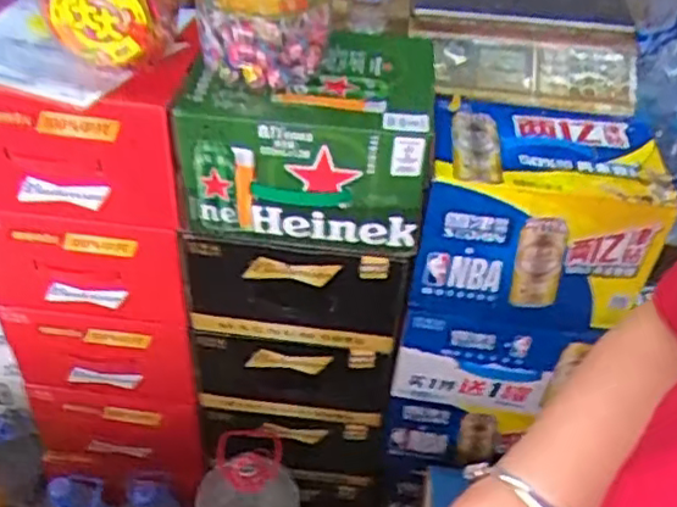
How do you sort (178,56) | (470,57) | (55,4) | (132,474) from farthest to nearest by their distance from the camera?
(132,474) > (470,57) > (178,56) > (55,4)

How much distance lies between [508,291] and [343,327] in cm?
21.3

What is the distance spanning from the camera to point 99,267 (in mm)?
973

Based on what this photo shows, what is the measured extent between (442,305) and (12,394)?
2.601 feet

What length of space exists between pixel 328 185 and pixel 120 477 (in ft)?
2.415

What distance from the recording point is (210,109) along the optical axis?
31.83 inches

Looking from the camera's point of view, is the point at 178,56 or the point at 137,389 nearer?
the point at 178,56

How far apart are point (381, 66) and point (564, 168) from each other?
0.790 feet

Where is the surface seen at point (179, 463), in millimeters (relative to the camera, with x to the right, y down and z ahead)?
(-261, 347, 1236)

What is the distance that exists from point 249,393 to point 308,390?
89mm

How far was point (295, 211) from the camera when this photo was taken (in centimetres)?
84.6

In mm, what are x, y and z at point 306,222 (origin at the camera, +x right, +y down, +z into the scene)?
(-36, -36, 857)

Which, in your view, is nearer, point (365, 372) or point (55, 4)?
point (55, 4)

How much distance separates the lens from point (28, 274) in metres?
0.994

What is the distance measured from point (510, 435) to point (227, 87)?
66.6 centimetres

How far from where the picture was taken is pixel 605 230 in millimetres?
850

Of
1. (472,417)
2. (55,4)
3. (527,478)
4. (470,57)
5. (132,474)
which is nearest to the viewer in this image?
(527,478)

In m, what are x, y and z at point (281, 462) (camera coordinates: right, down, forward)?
(-0.091, 0.332, 1.191)

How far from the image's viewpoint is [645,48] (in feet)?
4.087

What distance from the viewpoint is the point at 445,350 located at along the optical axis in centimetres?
98.4

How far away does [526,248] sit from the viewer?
87.5 cm

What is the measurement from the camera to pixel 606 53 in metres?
0.968

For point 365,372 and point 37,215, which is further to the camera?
point 365,372
